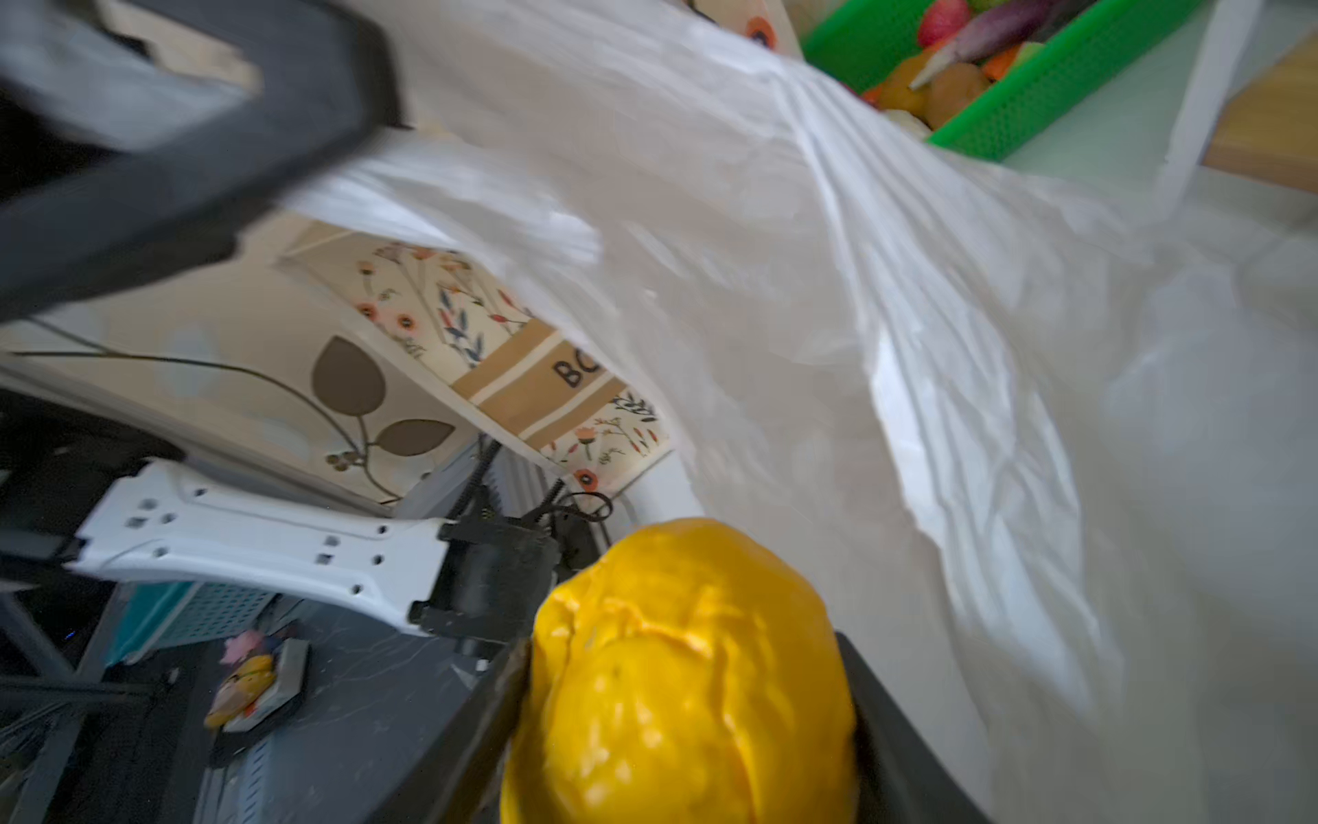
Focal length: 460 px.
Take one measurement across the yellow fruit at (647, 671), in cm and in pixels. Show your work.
Real size ~ 5.1 cm
Edge pixels: (531, 671), (844, 671)
Size in the image = 844 - 531 = 313 px
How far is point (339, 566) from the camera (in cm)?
27.9
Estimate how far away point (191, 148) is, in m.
0.067
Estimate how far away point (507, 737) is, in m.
0.071
